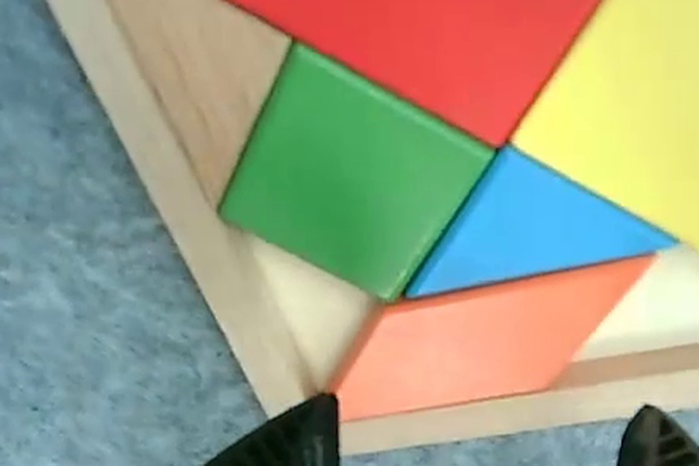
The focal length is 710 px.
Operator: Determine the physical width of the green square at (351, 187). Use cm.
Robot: 4 centimeters or so.
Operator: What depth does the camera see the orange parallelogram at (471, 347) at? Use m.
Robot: The orange parallelogram at (471, 347) sits about 0.14 meters away.
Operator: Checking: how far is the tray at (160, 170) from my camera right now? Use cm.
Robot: The camera is 13 centimeters from the tray at (160, 170).
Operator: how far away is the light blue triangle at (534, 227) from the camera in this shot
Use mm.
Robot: 122 millimeters or so.
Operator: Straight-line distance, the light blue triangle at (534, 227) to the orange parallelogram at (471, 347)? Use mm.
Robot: It's about 28 millimeters.
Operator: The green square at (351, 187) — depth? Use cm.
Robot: 12 centimeters.
